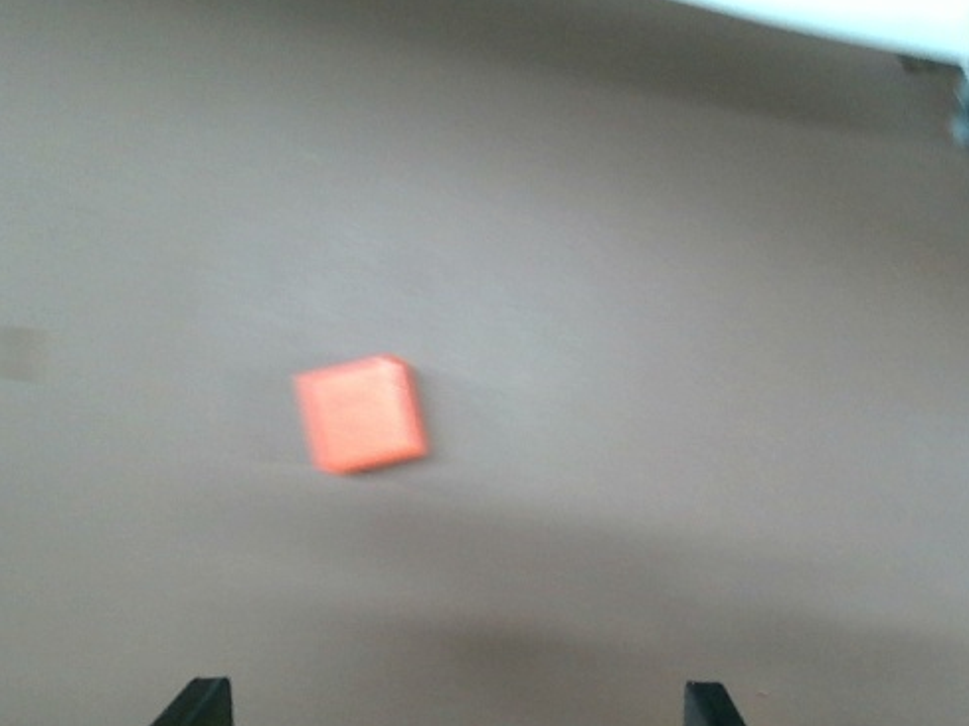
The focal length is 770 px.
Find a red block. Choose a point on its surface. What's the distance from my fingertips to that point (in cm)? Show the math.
Where the fingertips would meet: at (460, 698), depth ≈ 16.4 cm
Red block: at (358, 408), depth ≈ 38.0 cm
Forward = object depth - fingertip depth = 38.0 - 16.4 = 21.6 cm
Right of the fingertips ≈ -6.4 cm
Down from the fingertips ≈ -6.2 cm
Distance = sqrt(forward^2 + right^2 + down^2) = sqrt(21.6^2 + (-6.4)^2 + (-6.2)^2) = 23.4 cm
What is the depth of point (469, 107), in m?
0.423
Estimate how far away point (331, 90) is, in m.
0.419
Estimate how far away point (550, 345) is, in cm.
42.7
